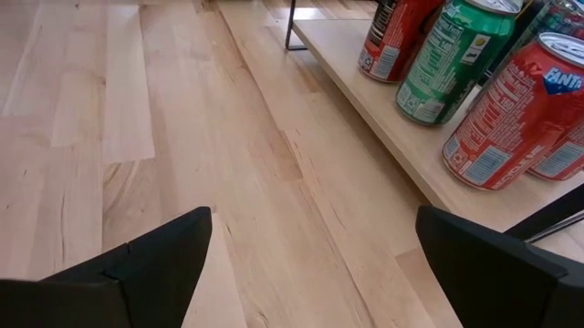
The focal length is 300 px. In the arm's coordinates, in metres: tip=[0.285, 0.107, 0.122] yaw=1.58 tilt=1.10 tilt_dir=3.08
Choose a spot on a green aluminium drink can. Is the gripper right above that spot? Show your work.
Green aluminium drink can: pixel (471, 31)
Going straight down, the gripper lands at: (278, 320)
Error right in the picture: about 0.140 m
Error up in the picture: about 0.189 m
Picture right, in the arm's axes = (cos(yaw), sin(yaw)) = (cos(1.58), sin(1.58)) = (-0.009, 1.000)
Picture up, in the arm's axes = (-sin(yaw), cos(yaw)) = (-1.000, -0.009)
Move = error right * picture right + error up * picture up = 0.140 * (-0.009, 1.000) + 0.189 * (-1.000, -0.009) = (-0.190, 0.138) m
Target = tip + move = (0.285, 0.107) + (-0.190, 0.138) = (0.095, 0.245) m
Length of the move = sqrt((-0.190)^2 + 0.138^2) = 0.235 m
Lined up (within 0.02 m)? 0.235 >= 0.02, so no
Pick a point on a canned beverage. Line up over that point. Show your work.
Canned beverage: pixel (527, 108)
Going straight down, the gripper lands at: (278, 320)
Error right in the picture: about 0.160 m
Error up in the picture: about 0.111 m
Picture right, in the arm's axes = (cos(yaw), sin(yaw)) = (cos(1.58), sin(1.58)) = (-0.009, 1.000)
Picture up, in the arm's axes = (-sin(yaw), cos(yaw)) = (-1.000, -0.009)
Move = error right * picture right + error up * picture up = 0.160 * (-0.009, 1.000) + 0.111 * (-1.000, -0.009) = (-0.112, 0.159) m
Target = tip + move = (0.285, 0.107) + (-0.112, 0.159) = (0.173, 0.266) m
Length of the move = sqrt((-0.112)^2 + 0.159^2) = 0.194 m
Lined up to begin with (within 0.02 m)? 0.194 >= 0.02, so no
